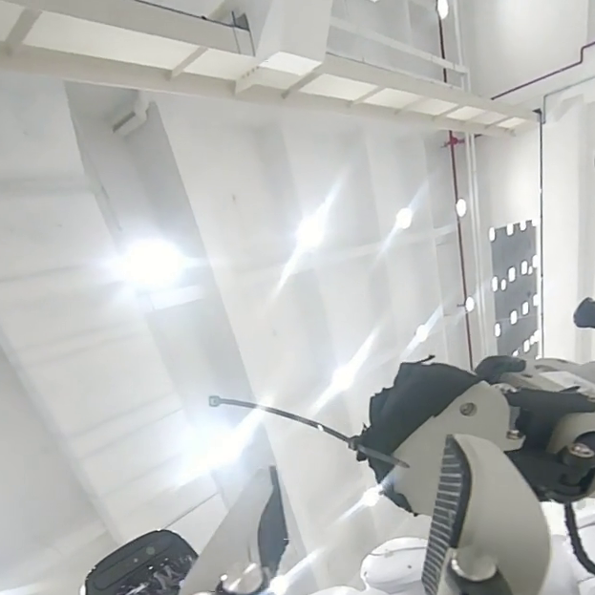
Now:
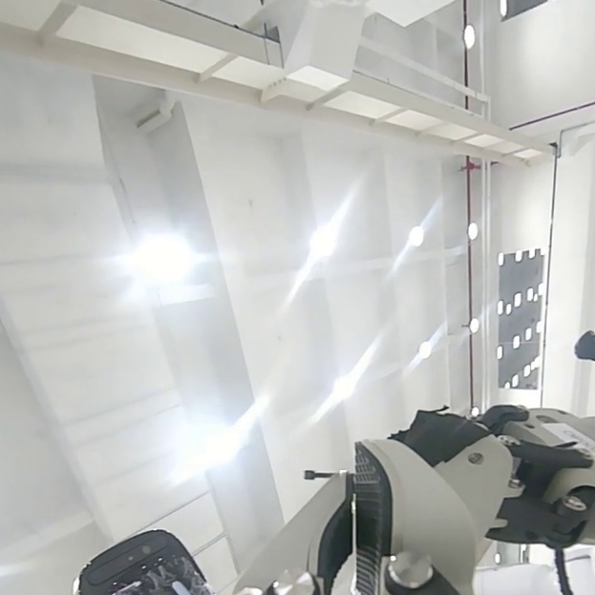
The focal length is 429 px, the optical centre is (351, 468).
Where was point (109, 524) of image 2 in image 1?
[121, 532]
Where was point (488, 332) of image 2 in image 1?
[484, 310]
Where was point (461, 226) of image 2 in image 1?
[449, 204]
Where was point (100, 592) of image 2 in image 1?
out of view
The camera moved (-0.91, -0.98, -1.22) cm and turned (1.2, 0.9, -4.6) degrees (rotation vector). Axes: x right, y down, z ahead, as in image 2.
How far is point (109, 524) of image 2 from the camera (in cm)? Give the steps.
Same point in image 1: (121, 532)
Lens distortion: small
With the camera's turn undone = (121, 532) rotated by (-1.2, -0.9, 4.6) degrees = (107, 523)
Disparity in x = 107 − 109 = -2 px, too small to triangulate
Estimated depth ≈ 473.2 cm
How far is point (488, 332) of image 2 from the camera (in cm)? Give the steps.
Same point in image 1: (484, 310)
Lens distortion: small
With the camera's turn undone = (484, 310) rotated by (-1.2, -0.9, 4.6) degrees = (487, 332)
Disparity in x = 487 − 488 = -1 px, too small to triangulate
Estimated depth ≈ 794.4 cm
